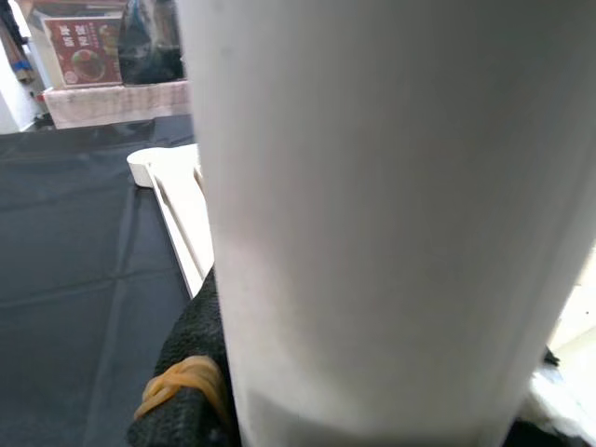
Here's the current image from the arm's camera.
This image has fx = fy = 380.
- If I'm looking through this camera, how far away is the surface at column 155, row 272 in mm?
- 348 mm
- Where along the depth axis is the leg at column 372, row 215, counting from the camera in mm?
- 48 mm
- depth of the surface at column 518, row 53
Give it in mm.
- 42 mm
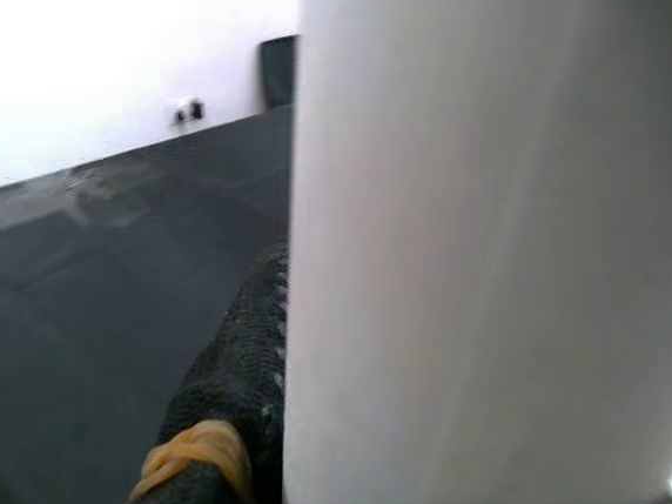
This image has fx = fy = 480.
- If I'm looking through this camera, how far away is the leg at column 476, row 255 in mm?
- 51 mm
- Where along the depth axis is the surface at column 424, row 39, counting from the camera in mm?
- 47 mm
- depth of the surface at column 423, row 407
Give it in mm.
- 60 mm
